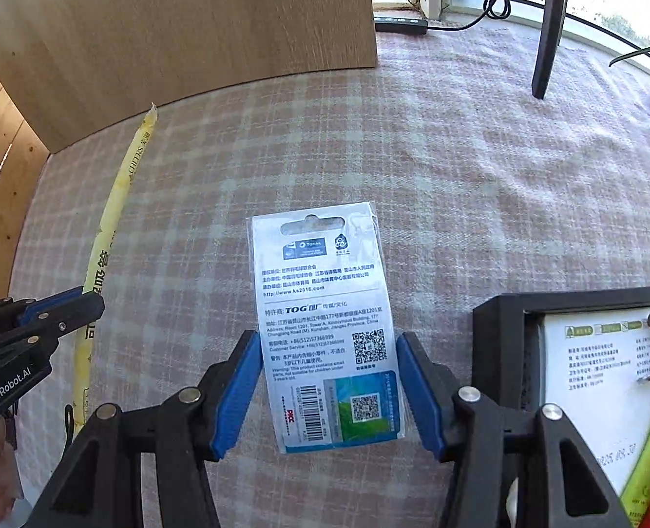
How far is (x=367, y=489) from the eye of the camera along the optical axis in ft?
0.478

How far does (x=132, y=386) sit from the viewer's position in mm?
194

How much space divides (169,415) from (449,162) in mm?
219

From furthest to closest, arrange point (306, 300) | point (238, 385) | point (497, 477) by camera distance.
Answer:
point (306, 300) > point (238, 385) > point (497, 477)

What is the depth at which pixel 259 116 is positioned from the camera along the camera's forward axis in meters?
0.245

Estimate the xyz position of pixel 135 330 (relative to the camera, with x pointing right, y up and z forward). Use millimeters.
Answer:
(-157, -56, 207)

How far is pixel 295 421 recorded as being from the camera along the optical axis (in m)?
0.107

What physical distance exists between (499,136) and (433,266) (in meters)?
0.128

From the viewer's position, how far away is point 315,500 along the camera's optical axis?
0.148 m

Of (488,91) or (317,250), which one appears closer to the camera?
(317,250)

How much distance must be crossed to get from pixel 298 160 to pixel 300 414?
18.0 centimetres

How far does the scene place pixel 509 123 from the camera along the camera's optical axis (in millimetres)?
196

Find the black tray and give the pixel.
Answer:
(499, 324)

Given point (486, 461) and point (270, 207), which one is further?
point (270, 207)

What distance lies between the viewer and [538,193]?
176 mm

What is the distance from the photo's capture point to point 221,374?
0.281 ft

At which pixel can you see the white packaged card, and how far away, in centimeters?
[328,324], 11.5 centimeters

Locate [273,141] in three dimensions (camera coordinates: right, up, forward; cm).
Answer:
(-4.4, 10.3, 23.2)

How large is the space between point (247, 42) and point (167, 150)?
138 millimetres
